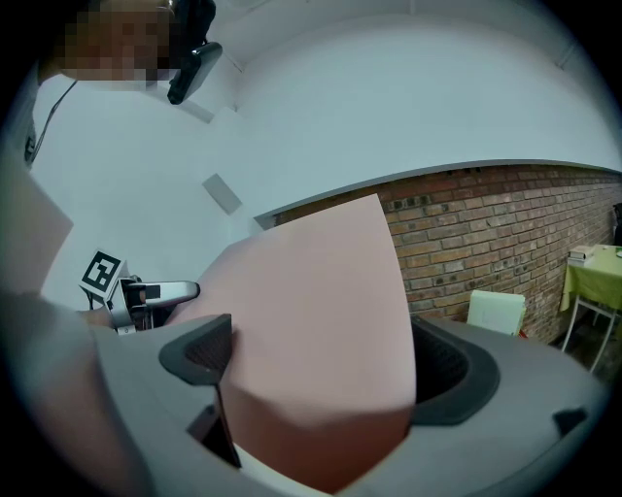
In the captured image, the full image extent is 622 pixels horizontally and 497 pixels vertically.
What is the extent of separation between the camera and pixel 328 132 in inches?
24.15

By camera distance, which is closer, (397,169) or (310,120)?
(397,169)

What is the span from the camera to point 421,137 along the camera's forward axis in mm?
471

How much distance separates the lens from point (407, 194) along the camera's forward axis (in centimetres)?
64.2

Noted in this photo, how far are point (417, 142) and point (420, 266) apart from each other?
0.584 meters

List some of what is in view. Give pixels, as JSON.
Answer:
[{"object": "brick wall", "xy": [486, 244]}, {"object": "green table", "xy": [593, 267]}, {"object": "folder", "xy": [311, 321]}, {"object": "white chair", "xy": [496, 312]}]

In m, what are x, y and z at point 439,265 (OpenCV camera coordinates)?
(0.630, 0.089, 0.602)

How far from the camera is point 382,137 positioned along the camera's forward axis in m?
0.533

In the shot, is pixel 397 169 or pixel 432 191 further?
pixel 432 191

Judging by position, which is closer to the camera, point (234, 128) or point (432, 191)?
point (432, 191)

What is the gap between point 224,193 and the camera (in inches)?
27.63

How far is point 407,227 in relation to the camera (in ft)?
2.148

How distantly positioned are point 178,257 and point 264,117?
3.105 feet

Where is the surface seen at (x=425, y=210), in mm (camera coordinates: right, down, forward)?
(552, -187, 616)

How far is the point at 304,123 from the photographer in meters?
0.650

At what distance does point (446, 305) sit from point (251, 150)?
1.424 m

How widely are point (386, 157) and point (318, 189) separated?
1.097ft

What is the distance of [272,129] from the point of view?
28.22 inches
